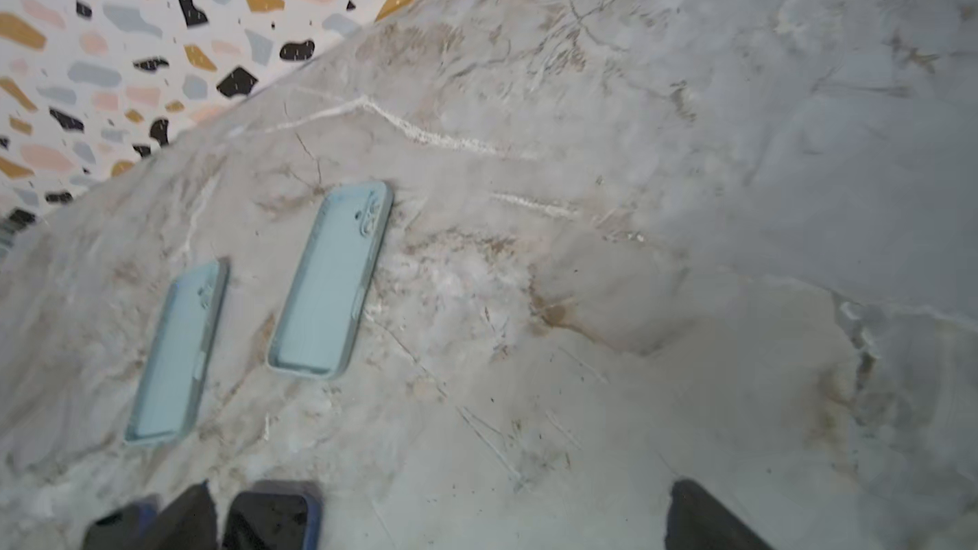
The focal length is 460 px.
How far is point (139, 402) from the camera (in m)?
0.40
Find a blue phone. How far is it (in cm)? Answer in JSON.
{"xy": [271, 531], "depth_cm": 27.9}
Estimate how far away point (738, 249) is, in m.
0.23
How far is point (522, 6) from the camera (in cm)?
40.6
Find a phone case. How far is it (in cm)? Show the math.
Pixel: (312, 339)
Opposite edges: (302, 376), (355, 184)
Size in the image = sqrt((355 - 302)**2 + (376 - 184)**2) = 199 px
Real size ~ 15.1 cm
Distance from the camera = focal length * real size / size in the image = 460 * 15.1 / 199 = 34.9 cm
